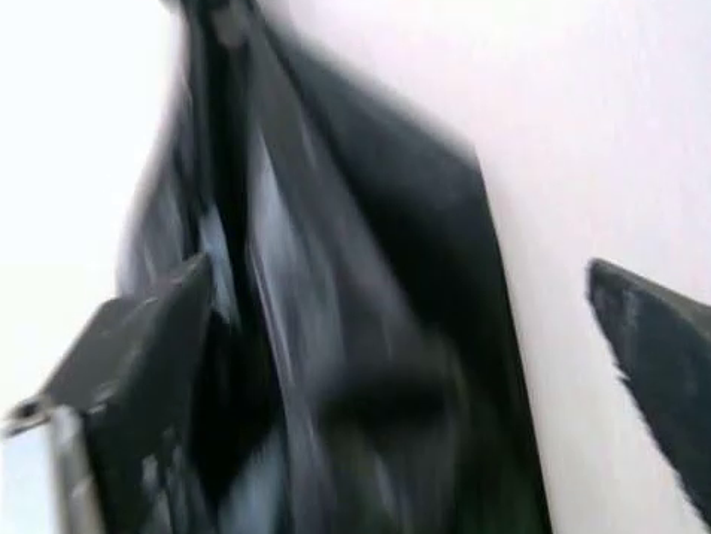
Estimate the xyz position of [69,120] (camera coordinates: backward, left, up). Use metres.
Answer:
(-0.384, 0.235, 0.090)

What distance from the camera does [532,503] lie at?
304 millimetres

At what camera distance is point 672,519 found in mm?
313

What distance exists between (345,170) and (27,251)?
30.4 cm

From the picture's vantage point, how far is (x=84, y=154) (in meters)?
0.386

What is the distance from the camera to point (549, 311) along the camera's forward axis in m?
0.313

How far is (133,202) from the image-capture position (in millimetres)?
381

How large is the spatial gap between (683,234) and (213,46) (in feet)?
0.990

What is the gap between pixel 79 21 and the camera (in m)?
0.369

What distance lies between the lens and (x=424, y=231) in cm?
30.3

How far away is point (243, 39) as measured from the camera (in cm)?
30.5

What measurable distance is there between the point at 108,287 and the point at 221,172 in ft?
0.532

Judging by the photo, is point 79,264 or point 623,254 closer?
point 623,254

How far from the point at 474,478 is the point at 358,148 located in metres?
0.170

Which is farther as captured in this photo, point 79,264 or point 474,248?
point 79,264

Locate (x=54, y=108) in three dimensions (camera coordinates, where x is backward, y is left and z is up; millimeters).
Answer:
(-385, 248, 98)

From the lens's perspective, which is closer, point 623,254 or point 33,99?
point 623,254

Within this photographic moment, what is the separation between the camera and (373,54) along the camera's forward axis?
319 mm

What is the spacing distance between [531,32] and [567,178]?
70mm

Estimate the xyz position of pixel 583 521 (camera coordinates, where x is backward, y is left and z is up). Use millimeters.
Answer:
(-327, -153, -128)

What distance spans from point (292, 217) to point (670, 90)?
0.749 ft
